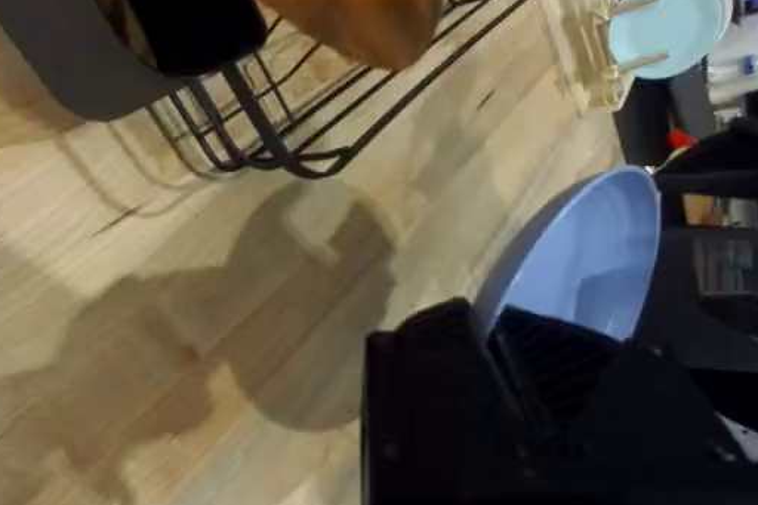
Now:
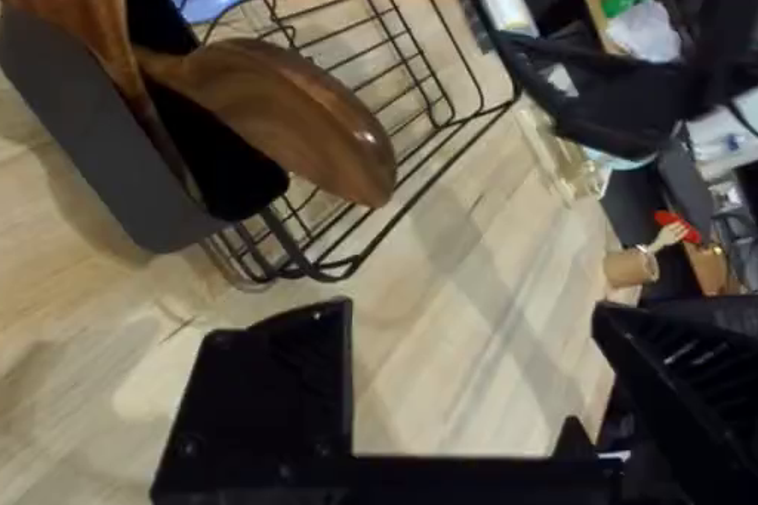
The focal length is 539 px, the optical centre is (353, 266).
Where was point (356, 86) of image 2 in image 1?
out of view
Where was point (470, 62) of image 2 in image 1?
out of view
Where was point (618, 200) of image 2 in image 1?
[625, 119]
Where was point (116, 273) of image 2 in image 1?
[35, 140]
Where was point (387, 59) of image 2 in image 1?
out of view
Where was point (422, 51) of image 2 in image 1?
out of view
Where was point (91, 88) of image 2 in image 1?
out of view
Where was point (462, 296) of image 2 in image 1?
[457, 206]
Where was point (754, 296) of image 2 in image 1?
[734, 229]
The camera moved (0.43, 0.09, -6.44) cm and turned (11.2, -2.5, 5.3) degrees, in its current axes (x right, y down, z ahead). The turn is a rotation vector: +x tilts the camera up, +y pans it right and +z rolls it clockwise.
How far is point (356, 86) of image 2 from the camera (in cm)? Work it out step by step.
Match in image 1: out of view, so can't triangulate
Depth by eye ≈ 54.2 cm
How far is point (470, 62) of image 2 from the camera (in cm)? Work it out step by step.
Match in image 1: out of view, so can't triangulate
Depth by eye ≈ 72.0 cm
